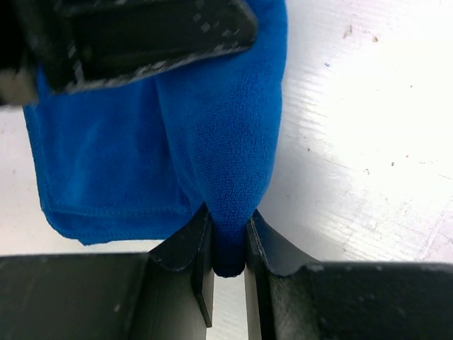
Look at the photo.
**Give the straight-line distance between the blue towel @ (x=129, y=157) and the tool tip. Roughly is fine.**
Something like 7cm.

